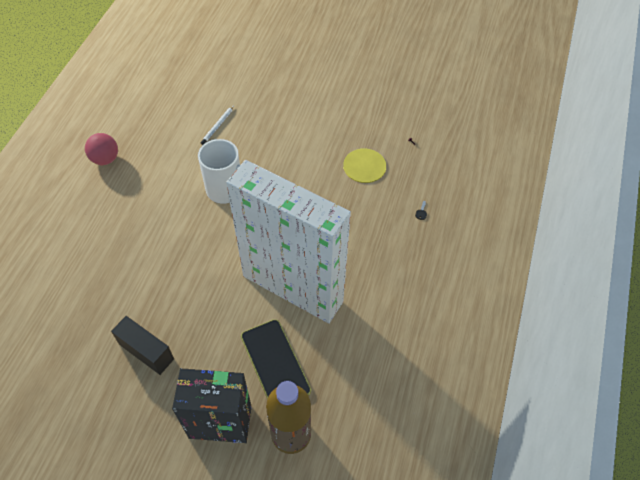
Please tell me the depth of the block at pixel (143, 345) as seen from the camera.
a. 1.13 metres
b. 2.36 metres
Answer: a
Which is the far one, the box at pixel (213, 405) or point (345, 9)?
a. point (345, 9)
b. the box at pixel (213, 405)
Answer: a
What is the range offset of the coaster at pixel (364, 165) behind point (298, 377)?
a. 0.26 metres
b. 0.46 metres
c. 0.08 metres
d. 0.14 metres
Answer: a
